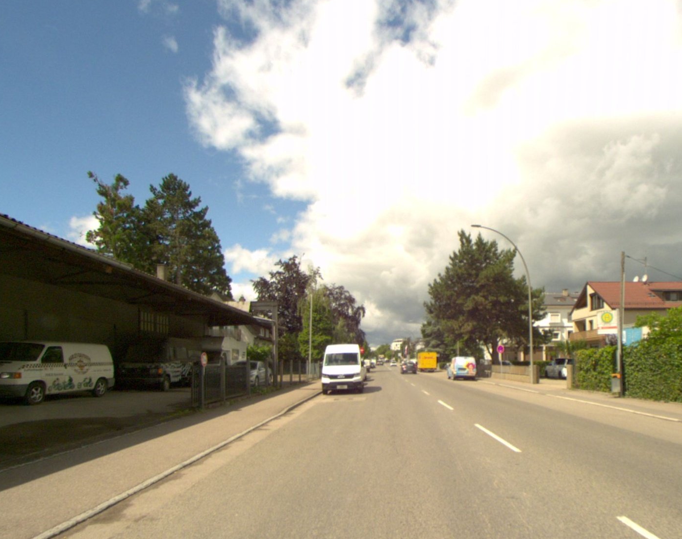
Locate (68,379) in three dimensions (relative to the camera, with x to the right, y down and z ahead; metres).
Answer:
(-8.47, 3.59, 15.09)

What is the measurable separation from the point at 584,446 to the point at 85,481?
26.4 ft

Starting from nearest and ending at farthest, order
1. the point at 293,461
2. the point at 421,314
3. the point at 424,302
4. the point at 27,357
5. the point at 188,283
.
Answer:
the point at 293,461
the point at 27,357
the point at 424,302
the point at 188,283
the point at 421,314

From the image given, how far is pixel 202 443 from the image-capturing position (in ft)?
30.6

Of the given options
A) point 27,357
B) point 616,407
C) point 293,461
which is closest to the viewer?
point 293,461

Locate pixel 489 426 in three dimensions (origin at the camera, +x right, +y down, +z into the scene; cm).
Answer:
(340, 352, 937)

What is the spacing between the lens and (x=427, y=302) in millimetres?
39765

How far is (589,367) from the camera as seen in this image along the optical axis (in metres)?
18.3

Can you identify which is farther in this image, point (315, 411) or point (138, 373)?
point (138, 373)

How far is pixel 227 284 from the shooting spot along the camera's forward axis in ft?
217

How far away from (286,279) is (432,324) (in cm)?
2621

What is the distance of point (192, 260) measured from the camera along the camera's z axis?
54460 mm

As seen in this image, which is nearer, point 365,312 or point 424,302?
point 424,302

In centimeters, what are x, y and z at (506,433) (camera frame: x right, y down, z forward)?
(346, 335, 847)

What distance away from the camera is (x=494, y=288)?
37.1 m

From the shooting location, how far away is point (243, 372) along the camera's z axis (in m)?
18.3

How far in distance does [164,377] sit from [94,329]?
3361mm

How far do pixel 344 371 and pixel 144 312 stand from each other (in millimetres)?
10493

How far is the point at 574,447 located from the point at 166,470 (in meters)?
6.89

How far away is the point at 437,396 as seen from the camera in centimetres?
1755

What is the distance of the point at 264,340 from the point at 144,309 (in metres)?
33.2

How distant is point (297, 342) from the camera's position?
53238 millimetres

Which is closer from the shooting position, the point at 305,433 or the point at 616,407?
the point at 305,433
